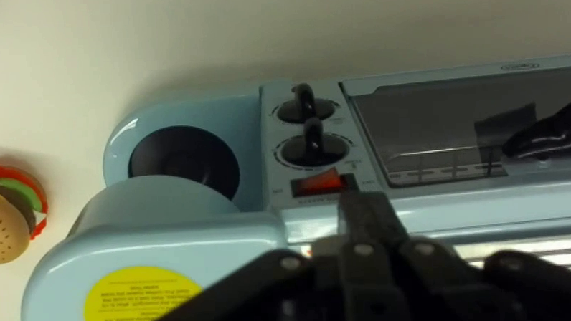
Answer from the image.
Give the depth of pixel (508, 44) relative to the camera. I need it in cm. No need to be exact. It's about 42 centimetres away.
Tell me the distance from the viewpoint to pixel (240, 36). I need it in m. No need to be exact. 0.40 metres.
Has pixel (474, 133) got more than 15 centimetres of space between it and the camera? Yes.
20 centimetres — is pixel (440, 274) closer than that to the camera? Yes.
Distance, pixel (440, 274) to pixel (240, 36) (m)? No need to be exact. Around 0.32 metres, point to point.
